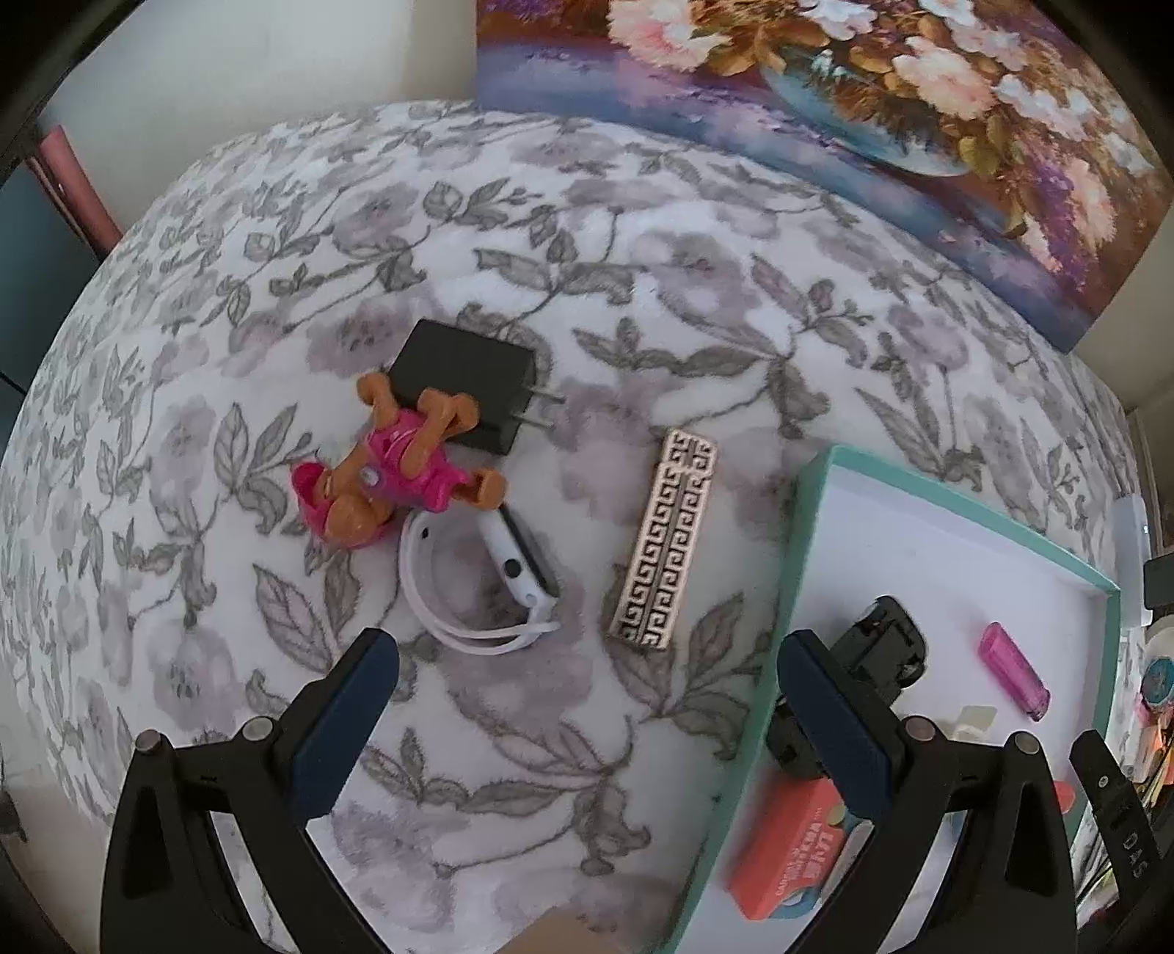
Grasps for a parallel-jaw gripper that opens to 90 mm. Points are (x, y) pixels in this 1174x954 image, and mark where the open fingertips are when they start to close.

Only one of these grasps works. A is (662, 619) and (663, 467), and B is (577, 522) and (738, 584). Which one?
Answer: B

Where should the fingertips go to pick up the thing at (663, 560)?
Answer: [[608, 522], [717, 556]]

